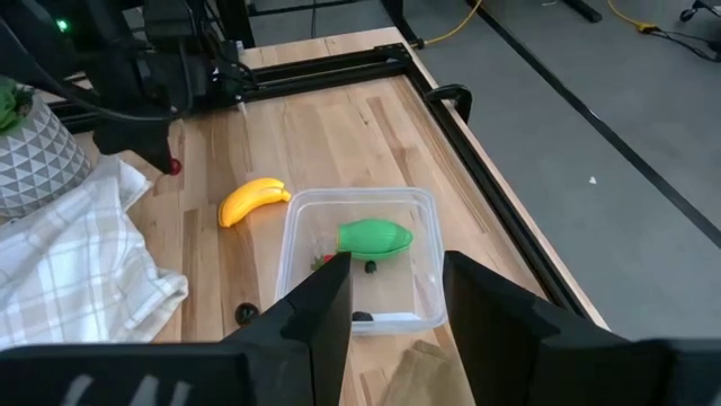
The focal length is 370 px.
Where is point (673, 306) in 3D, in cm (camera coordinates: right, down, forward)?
(109.9, 37.0, 130.4)

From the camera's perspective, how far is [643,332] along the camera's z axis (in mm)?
1247

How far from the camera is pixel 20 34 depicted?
26.5 cm

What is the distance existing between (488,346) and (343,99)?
2.028ft

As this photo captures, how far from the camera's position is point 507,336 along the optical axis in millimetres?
67

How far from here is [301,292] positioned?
0.256 ft

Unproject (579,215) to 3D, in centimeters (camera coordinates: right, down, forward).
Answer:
(90.3, 5.4, 155.0)

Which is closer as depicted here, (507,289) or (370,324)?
(507,289)

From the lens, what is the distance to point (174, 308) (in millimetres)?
407

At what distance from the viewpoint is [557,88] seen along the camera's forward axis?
212.4 cm

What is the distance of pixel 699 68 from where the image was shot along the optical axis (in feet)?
7.383

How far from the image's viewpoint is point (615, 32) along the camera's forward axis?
2.539m

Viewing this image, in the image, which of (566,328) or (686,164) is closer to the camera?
(566,328)

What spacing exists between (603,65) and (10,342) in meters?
2.837

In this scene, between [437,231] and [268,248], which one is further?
[268,248]

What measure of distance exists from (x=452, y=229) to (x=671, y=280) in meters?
1.389

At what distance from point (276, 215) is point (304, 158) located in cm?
11.2

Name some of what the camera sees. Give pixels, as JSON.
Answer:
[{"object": "berry", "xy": [172, 167]}]
